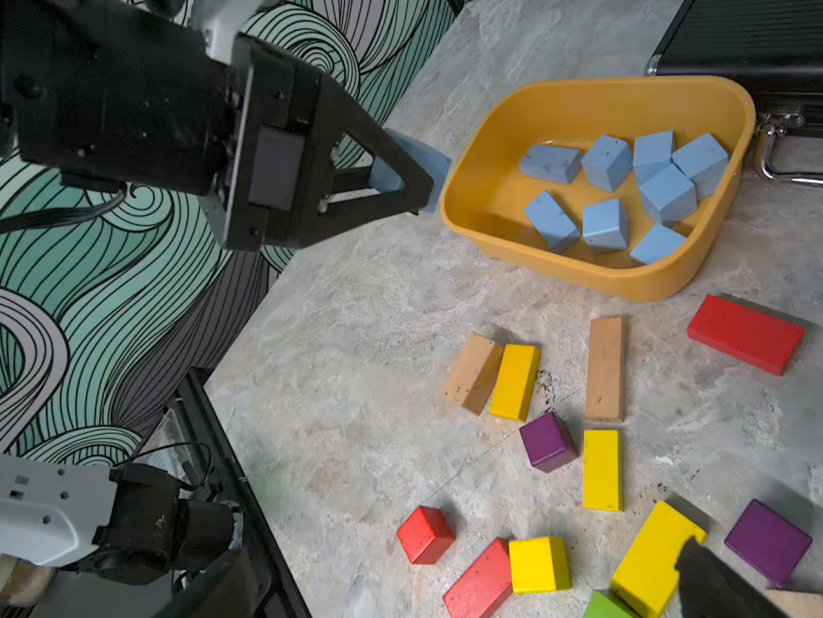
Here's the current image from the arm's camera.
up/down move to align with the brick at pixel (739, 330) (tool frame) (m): 0.042 down
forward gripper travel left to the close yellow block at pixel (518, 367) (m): 0.247
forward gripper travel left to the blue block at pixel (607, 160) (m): 0.333
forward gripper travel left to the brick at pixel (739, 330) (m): 0.195
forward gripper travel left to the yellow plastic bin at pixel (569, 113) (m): 0.397
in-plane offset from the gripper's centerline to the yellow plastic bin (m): 0.108 right and 0.075 up
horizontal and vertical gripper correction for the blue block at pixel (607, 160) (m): 0.130 right and 0.042 up
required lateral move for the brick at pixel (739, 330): right
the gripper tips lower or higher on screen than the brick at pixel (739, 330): lower
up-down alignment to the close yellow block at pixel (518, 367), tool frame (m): 0.102 down
